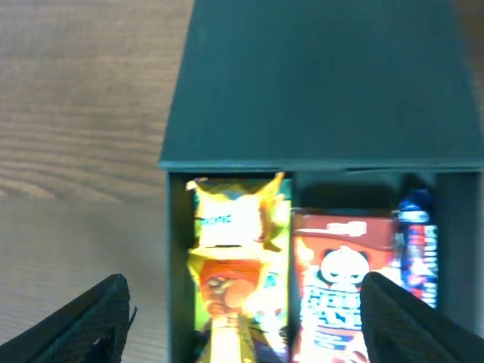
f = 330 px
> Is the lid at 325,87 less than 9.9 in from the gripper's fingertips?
yep
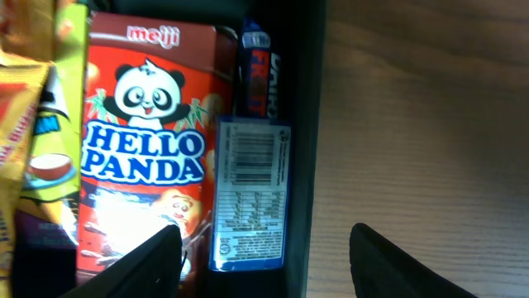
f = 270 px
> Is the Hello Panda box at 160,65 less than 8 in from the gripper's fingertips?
yep
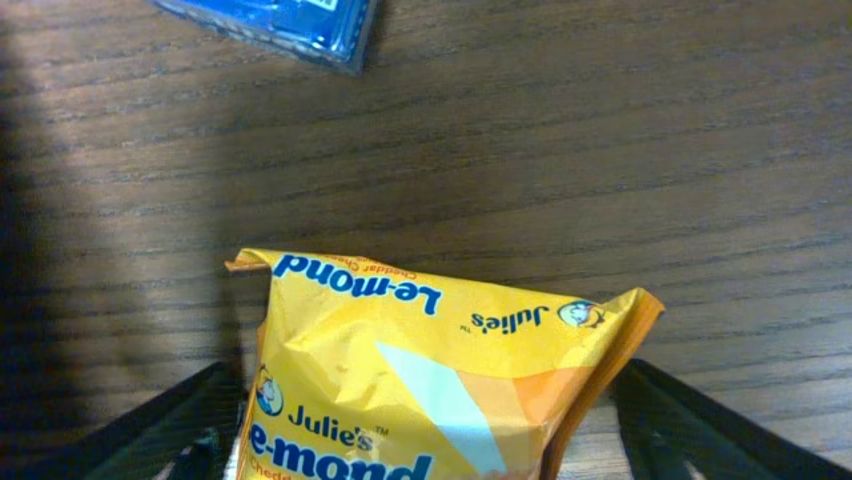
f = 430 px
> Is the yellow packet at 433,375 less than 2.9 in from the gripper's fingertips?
yep
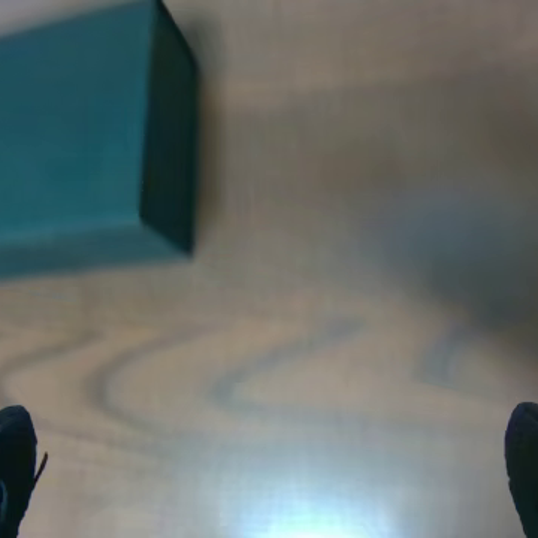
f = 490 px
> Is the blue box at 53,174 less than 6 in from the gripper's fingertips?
nope
